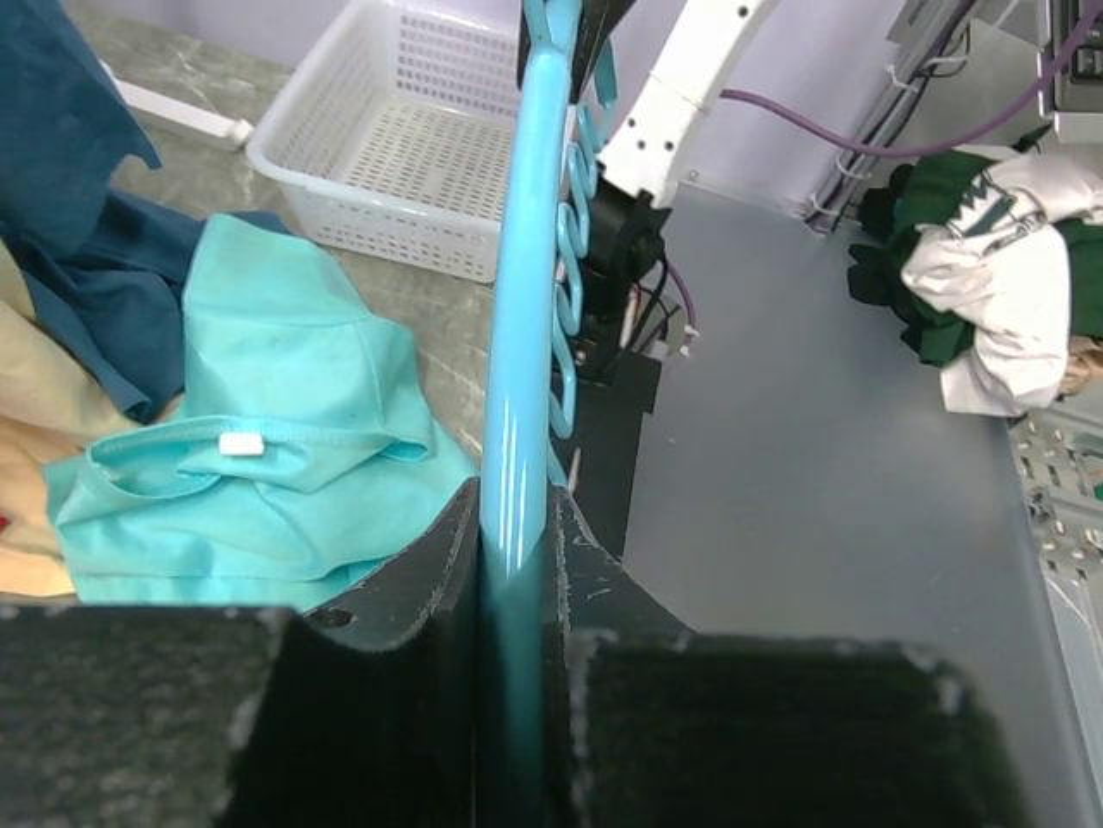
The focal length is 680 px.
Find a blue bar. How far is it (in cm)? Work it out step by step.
Position in the image: (519, 375)
Opposite edges: (484, 411), (548, 414)
Apparent span = sqrt((548 - 484)^2 + (414 - 411)^2) = 64 px
True span ≈ 1.1 cm
Depth = focal length * true span / apparent span = 680 * 1.1 / 64 = 11.7 cm
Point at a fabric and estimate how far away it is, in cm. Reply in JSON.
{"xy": [347, 470], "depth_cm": 45.6}
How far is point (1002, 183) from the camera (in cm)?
63.2
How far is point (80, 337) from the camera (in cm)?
46.3
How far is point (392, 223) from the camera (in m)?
0.595
